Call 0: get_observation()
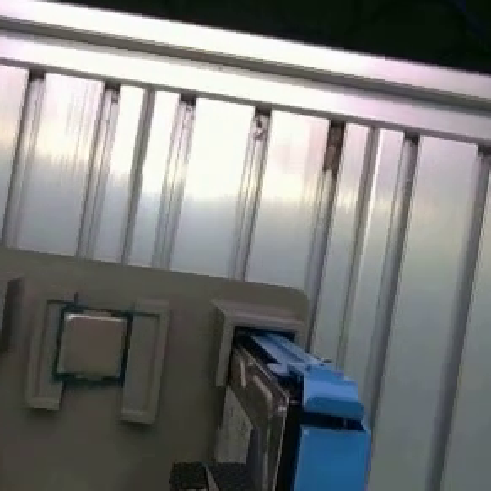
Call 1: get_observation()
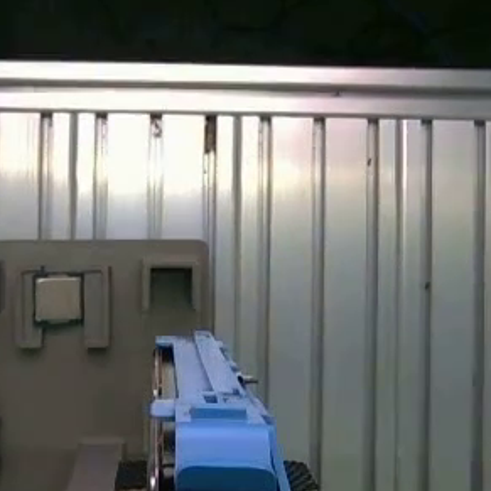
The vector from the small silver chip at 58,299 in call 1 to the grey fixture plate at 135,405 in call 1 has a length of 94 millimeters.
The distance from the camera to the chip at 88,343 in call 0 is 329 millimeters.
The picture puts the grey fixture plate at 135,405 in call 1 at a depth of 477 millimeters.
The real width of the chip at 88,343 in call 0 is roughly 32 millimeters.
